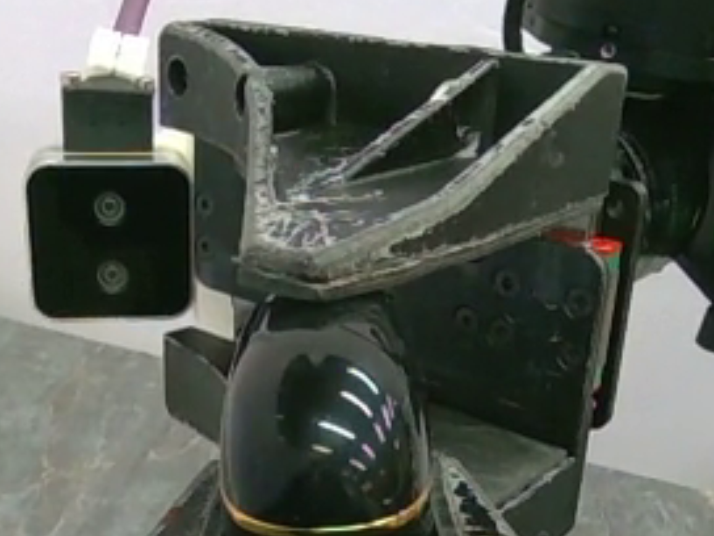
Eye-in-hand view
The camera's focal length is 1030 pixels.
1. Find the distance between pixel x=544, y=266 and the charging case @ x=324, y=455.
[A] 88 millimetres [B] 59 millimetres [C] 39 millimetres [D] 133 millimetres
A
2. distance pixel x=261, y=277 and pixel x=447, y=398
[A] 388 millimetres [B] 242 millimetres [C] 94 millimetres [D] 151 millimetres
C
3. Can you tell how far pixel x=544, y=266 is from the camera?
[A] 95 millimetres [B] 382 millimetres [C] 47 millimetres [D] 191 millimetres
D
